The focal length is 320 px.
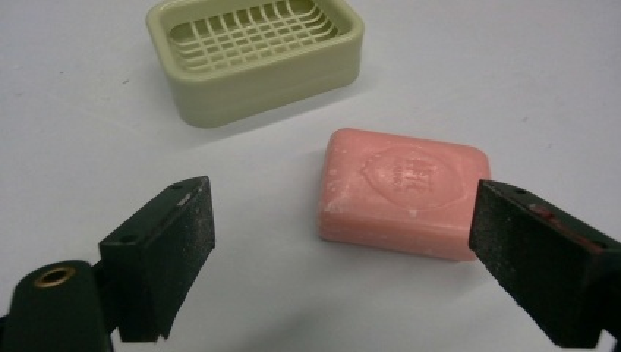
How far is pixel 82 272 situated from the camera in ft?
0.20

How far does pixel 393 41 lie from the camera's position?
9.40 inches

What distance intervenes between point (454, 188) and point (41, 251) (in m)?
0.19

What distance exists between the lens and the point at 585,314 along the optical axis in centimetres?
6.2

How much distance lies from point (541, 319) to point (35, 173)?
8.73 inches

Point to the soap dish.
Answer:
(257, 56)

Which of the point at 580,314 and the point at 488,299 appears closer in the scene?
the point at 580,314

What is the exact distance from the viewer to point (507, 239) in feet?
0.26

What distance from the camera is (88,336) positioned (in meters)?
0.05

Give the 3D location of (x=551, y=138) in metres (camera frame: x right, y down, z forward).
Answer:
(0.148, -0.023, 0.194)

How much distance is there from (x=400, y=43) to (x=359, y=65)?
5.3cm

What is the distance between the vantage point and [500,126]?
197 mm

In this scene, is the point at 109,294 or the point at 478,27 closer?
the point at 109,294

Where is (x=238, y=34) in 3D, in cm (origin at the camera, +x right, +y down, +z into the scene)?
(-4.9, -9.6, 21.4)

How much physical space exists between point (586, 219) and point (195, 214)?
193 mm

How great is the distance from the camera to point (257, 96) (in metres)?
0.18

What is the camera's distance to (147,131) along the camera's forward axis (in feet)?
0.60

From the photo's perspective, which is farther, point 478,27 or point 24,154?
point 478,27
